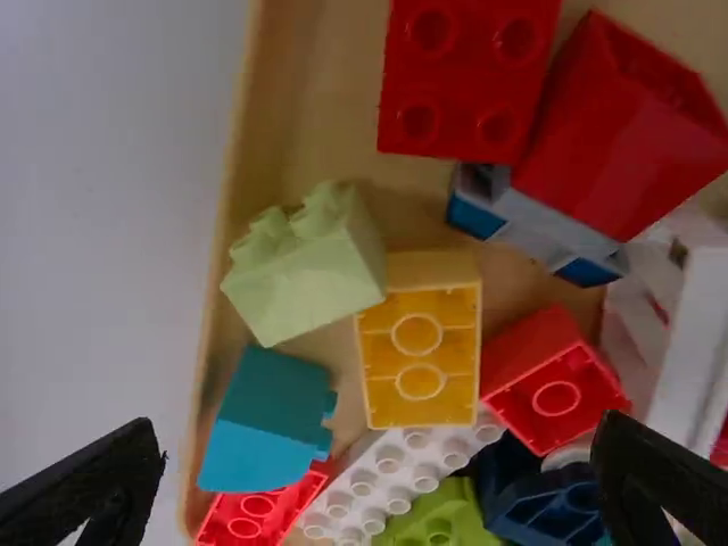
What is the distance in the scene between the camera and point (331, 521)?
0.172 meters

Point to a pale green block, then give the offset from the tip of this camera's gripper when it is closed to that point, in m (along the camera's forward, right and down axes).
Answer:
[309,267], offset (0.003, -0.014, -0.037)

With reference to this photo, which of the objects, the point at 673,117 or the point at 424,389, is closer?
the point at 673,117

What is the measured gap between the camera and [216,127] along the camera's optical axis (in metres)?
0.115

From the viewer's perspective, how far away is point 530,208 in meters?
0.102

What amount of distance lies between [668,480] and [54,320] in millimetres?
171

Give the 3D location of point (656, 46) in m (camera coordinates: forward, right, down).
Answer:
(0.102, 0.066, -0.054)

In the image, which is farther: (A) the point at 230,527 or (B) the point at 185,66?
(A) the point at 230,527

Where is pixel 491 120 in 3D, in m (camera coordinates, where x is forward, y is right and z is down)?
(0.091, 0.024, -0.033)

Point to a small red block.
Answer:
(555, 375)

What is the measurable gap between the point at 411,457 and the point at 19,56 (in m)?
0.160

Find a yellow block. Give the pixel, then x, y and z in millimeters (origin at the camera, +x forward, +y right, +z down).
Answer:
(419, 371), at (123, 13, 26)

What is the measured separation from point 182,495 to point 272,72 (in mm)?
155

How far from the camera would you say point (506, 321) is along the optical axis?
13.8 centimetres

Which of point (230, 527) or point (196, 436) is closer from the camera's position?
point (196, 436)

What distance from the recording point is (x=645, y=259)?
10.7 cm

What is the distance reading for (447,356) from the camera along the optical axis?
11.9 cm

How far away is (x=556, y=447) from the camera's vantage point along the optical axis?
0.129 meters

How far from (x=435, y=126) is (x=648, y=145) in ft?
0.137

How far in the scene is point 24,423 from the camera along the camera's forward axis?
168mm
